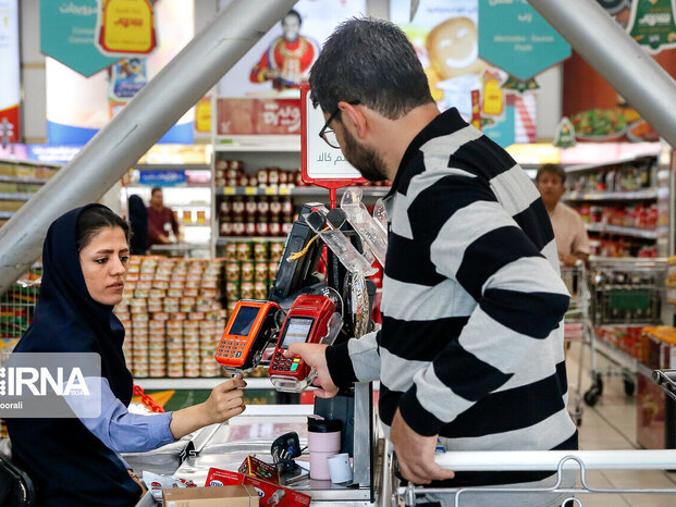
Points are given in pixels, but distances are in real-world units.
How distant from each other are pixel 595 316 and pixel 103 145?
4685 millimetres

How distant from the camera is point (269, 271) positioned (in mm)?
5064

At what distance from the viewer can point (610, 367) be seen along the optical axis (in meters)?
7.43

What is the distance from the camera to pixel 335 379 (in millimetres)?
1699

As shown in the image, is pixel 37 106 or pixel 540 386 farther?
pixel 37 106

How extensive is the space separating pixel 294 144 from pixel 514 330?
5.84 m

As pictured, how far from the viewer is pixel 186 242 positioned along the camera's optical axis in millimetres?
11871

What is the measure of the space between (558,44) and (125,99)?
231 inches

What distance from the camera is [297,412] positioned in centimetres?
265

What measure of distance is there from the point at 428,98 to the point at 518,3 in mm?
5253

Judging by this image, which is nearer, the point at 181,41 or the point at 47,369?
the point at 47,369

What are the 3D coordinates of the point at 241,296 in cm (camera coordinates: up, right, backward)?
(-27, -62, -501)

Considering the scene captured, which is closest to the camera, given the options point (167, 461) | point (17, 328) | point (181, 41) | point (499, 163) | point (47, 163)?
point (499, 163)

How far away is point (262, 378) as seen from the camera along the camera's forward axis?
4568mm

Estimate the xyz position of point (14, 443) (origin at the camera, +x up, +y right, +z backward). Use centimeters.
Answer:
(-50, -85, -205)

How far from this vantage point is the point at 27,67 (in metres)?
14.2

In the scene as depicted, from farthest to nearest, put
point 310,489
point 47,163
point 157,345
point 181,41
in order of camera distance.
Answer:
point 181,41 → point 47,163 → point 157,345 → point 310,489

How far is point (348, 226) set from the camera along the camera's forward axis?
6.30 ft

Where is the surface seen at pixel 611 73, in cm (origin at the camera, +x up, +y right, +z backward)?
(55, 84, -243)

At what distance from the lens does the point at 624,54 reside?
239cm

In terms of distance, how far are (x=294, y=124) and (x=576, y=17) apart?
4.82 m

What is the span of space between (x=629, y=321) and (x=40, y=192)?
488 cm

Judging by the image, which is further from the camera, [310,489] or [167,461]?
[167,461]
